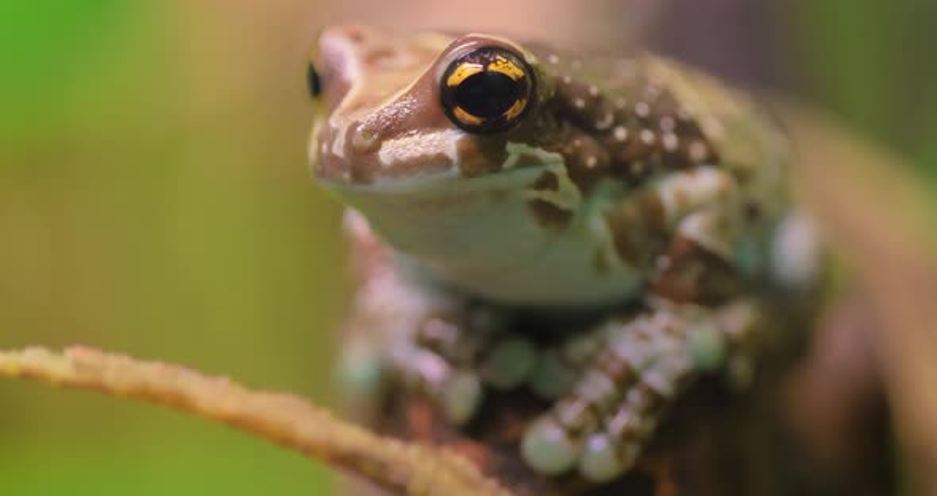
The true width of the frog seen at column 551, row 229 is 30 mm.
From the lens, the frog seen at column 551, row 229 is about 97 mm away.
